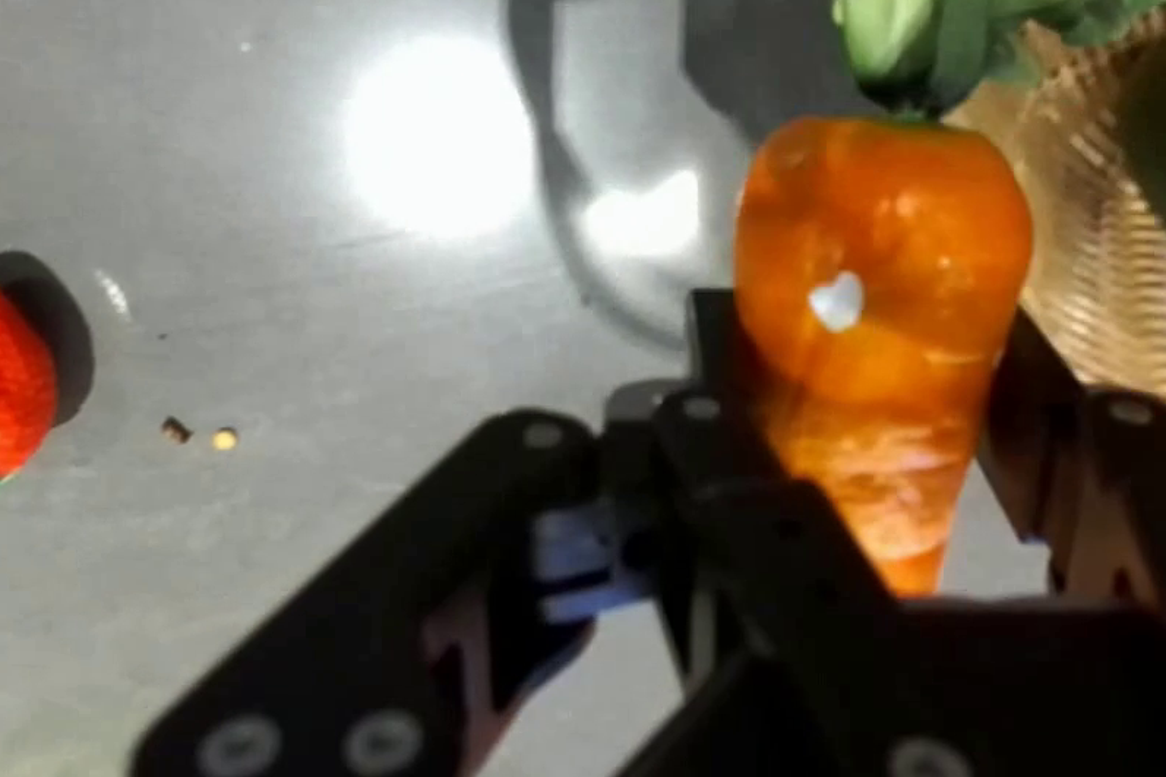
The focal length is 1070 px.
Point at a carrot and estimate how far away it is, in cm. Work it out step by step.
Position in the image: (881, 290)
Opposite edges: (735, 308), (991, 380)
Span in pixels = √((991 − 735)² + (380 − 308)²) = 266 px
Real span ≈ 3.5 cm
Depth = focal length × real span ÷ span in pixels = 1070 × 3.5 ÷ 266 = 14.1 cm
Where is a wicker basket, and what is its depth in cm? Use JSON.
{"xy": [1153, 310], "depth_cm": 23.9}
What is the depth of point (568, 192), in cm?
26.8
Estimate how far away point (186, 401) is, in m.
0.29
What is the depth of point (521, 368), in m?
0.28
